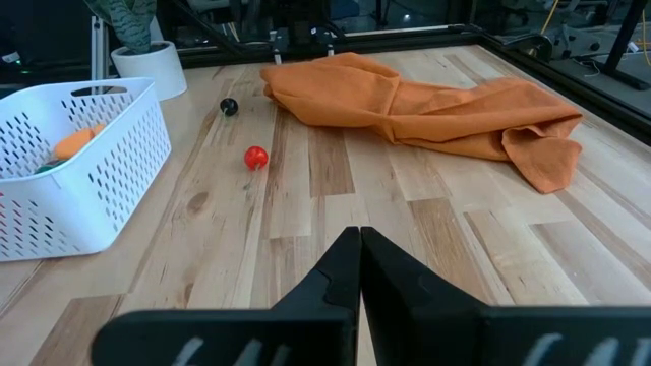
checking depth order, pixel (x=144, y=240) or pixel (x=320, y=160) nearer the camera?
pixel (x=144, y=240)
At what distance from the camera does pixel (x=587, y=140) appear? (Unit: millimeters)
~367 millimetres
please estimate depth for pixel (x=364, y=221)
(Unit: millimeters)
~288 millimetres
